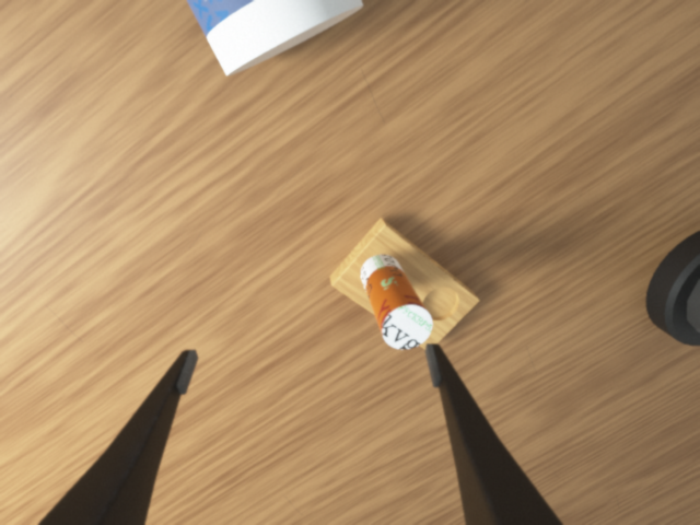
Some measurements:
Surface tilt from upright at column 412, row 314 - 90 deg
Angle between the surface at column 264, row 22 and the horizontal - 15 deg
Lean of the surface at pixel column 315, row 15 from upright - 72 deg
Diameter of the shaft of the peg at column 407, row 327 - 24 mm
